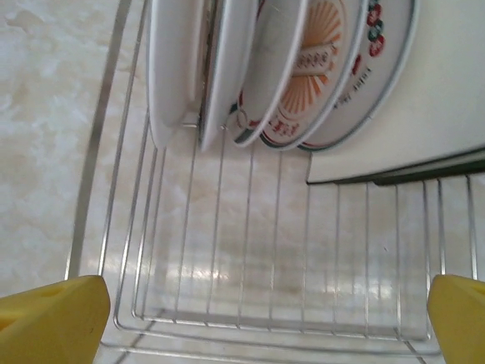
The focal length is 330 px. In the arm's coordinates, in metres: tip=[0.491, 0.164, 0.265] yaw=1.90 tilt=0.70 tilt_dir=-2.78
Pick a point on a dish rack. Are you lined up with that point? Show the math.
Dish rack: at (94, 152)
Going straight down, the gripper lands at: (273, 262)
Offset right in the image ≈ -0.199 m
Offset up in the image ≈ 0.119 m
Image right, in the arm's axes = (cos(yaw), sin(yaw)) = (cos(1.90), sin(1.90)) = (-0.323, 0.946)
Image up, in the arm's axes = (-sin(yaw), cos(yaw)) = (-0.946, -0.323)
Move = offset right * image right + offset up * image up = -0.199 * (-0.323, 0.946) + 0.119 * (-0.946, -0.323) = (-0.048, -0.227) m
New position = tip + move = (0.491, 0.164) + (-0.048, -0.227) = (0.443, -0.063) m
Length of the move = sqrt((-0.048)^2 + (-0.227)^2) = 0.232 m
Lined up (within 0.02 m)? 0.232 >= 0.02, so no
